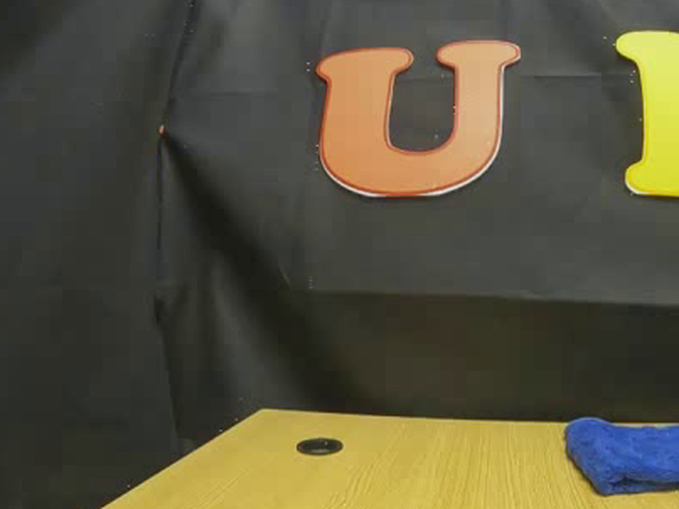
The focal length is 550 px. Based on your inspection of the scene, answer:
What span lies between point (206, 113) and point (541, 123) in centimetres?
53.2

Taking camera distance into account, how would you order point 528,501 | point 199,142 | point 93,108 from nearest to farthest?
point 528,501, point 93,108, point 199,142

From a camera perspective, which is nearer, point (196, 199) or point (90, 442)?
point (90, 442)

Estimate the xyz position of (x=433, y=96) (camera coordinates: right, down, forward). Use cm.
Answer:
(12.6, -26.8, 75.8)

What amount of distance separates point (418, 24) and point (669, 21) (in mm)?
385

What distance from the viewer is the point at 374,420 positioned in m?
0.656

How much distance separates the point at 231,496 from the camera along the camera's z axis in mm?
413

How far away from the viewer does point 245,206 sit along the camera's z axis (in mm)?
820

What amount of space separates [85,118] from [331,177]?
16.08 inches

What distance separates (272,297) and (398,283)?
193 mm

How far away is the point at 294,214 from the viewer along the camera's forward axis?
2.601ft

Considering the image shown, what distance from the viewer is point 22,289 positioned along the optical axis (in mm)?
655

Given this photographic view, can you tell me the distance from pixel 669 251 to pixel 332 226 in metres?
0.458

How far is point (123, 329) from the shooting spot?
77.4 cm

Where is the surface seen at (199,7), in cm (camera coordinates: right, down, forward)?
(-29.1, -55.9, 93.3)

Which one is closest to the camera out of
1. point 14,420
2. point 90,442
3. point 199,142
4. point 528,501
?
point 528,501

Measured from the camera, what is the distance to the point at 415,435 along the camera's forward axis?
1.937 feet

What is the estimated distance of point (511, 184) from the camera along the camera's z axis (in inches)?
27.06

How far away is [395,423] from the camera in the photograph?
635 millimetres

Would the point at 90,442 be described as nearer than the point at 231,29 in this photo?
Yes

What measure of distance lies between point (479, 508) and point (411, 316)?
352 mm

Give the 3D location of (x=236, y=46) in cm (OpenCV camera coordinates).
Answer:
(-19.5, -42.6, 88.8)

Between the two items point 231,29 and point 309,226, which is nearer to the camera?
point 309,226
